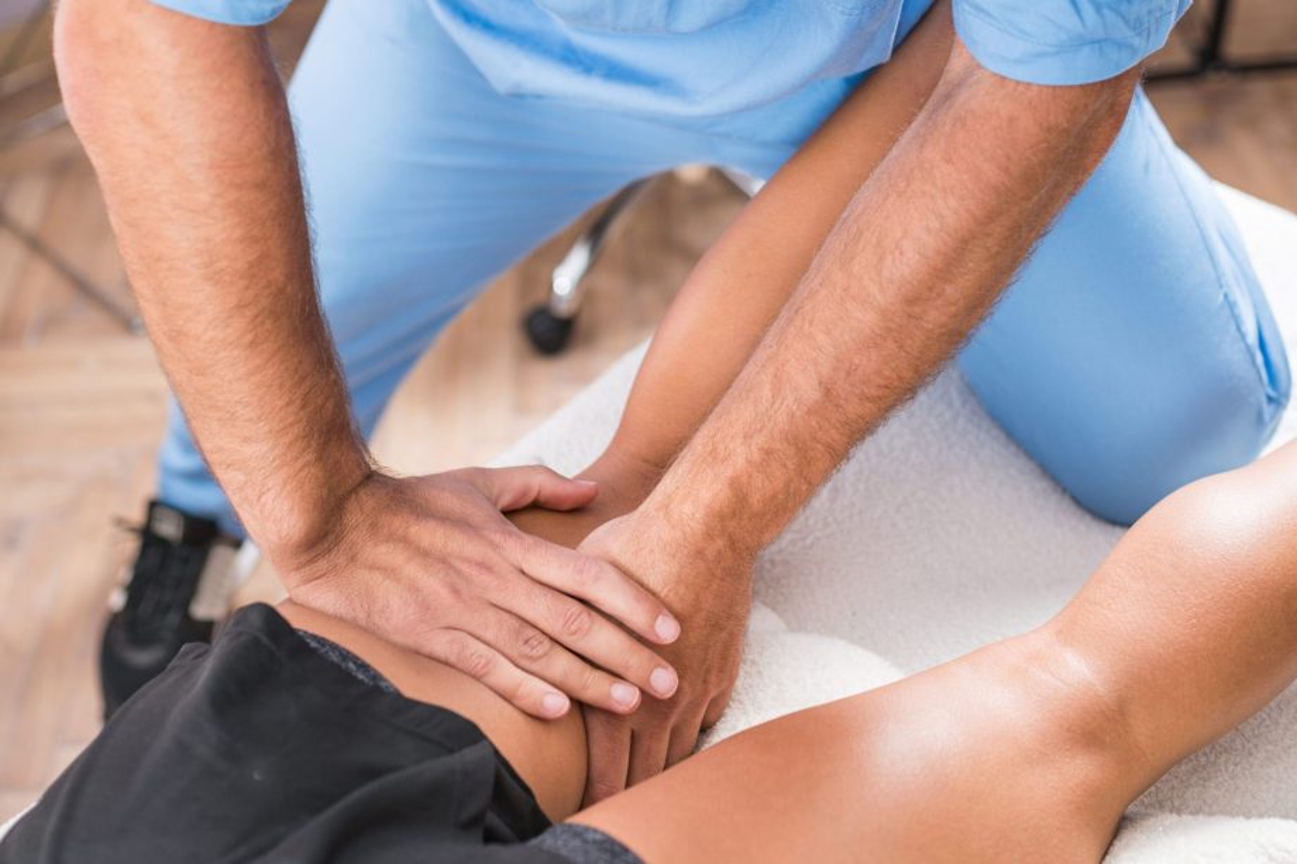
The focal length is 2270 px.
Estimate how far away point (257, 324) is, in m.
1.423
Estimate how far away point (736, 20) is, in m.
1.484
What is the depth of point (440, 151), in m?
1.688
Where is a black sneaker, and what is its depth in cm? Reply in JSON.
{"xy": [167, 599], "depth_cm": 191.9}
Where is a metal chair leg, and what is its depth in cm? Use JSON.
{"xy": [580, 261], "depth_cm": 231.4}
